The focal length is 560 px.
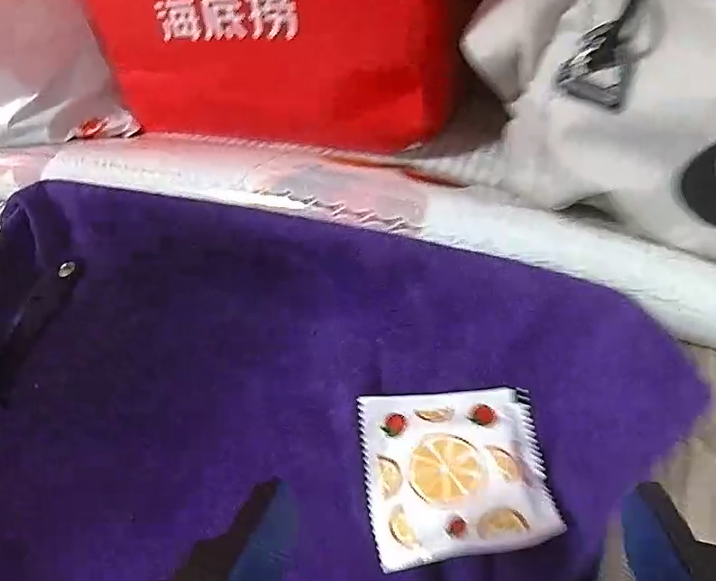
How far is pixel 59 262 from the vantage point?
0.291 metres

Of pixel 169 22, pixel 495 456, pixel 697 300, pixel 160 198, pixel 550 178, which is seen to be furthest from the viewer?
pixel 169 22

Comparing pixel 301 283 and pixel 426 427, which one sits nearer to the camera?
pixel 426 427

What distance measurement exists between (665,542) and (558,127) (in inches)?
7.74

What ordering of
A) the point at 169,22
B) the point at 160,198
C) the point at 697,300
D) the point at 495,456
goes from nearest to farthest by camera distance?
the point at 495,456 < the point at 697,300 < the point at 160,198 < the point at 169,22

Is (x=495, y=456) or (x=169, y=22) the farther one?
(x=169, y=22)

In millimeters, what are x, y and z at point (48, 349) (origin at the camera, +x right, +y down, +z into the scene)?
(-164, 26, 258)

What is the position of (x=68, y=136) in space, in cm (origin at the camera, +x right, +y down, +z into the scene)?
(-21.6, -11.5, 35.8)

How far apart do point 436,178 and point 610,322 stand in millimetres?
143

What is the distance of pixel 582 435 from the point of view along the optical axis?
0.174m

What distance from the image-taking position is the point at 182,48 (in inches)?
11.95

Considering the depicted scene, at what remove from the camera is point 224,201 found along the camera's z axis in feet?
0.851

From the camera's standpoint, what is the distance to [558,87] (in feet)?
0.739

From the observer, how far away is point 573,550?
5.89 inches

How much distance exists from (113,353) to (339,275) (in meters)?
0.118

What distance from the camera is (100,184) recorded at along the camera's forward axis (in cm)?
28.5

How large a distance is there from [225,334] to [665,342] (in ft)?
0.608

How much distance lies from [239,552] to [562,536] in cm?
11.6

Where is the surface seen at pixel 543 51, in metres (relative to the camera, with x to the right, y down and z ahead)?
(0.081, -0.114, 0.233)

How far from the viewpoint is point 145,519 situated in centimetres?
19.7

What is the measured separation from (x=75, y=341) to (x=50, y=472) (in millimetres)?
70

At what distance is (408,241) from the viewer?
0.229 m
